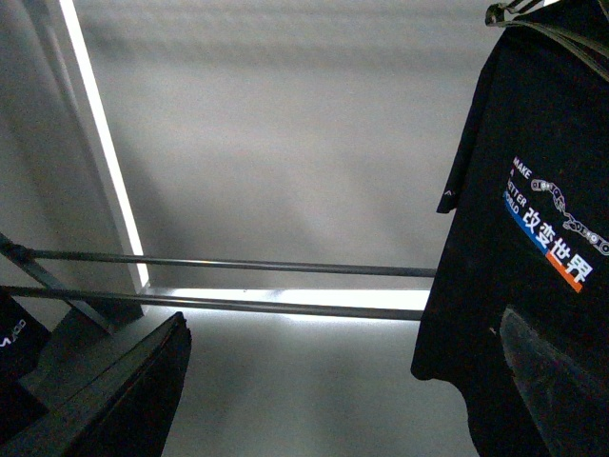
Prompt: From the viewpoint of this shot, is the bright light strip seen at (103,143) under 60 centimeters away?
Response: No

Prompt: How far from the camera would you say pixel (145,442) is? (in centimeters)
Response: Looks like 7.8 centimeters.

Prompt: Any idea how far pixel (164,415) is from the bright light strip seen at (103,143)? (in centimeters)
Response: The distance is about 149.4 centimeters.

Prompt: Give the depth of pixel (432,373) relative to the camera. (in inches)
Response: I'd estimate 35.0 inches.

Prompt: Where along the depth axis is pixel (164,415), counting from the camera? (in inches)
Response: Around 3.4 inches.

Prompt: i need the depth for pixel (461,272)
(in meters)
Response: Around 0.745 meters.

